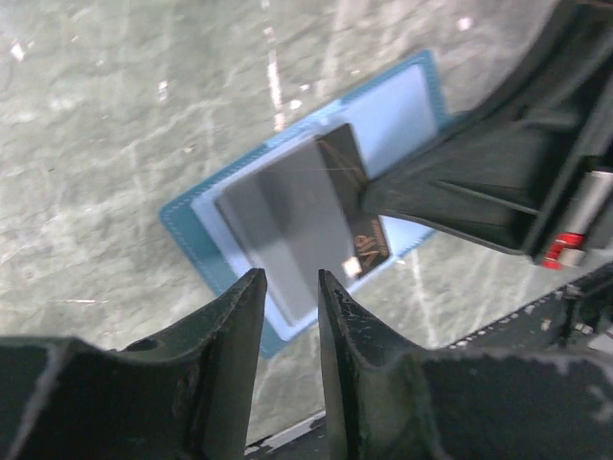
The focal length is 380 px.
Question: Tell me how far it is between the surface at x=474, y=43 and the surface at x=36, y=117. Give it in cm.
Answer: roughly 22 centimeters

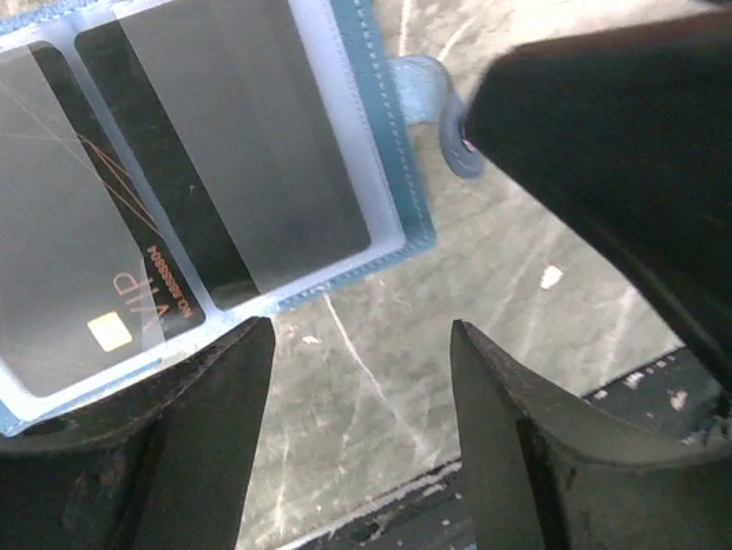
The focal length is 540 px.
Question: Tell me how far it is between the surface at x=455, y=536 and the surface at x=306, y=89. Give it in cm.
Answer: roughly 22 centimeters

